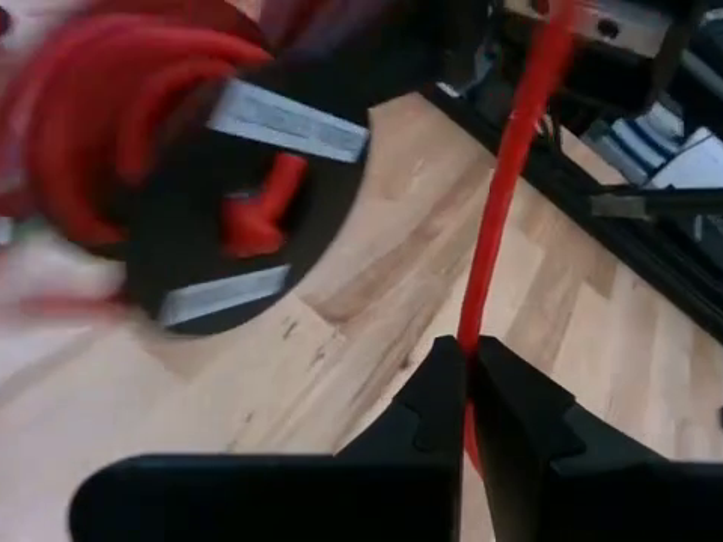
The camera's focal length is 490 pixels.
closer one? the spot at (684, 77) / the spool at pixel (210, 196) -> spool at pixel (210, 196)
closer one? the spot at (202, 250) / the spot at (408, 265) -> spot at (202, 250)
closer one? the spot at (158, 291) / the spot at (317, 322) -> spot at (158, 291)
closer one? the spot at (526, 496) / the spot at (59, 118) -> spot at (526, 496)
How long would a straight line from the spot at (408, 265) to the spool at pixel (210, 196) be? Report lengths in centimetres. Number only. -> 27.3
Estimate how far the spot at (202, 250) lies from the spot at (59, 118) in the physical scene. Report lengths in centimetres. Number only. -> 3.1
